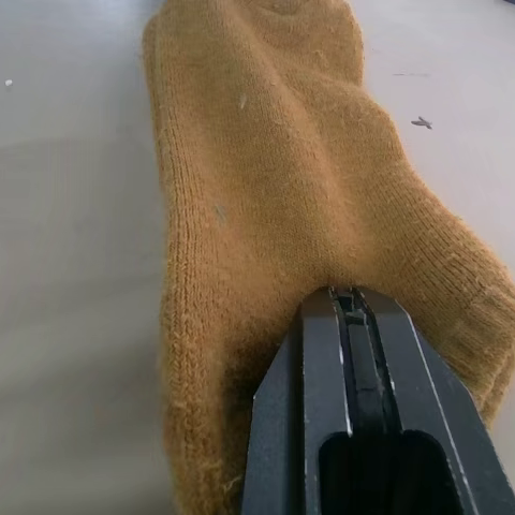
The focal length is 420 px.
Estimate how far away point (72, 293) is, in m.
0.094
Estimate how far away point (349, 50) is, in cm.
15.7
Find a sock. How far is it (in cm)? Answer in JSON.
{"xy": [296, 195], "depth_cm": 10.4}
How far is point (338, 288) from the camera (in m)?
0.097
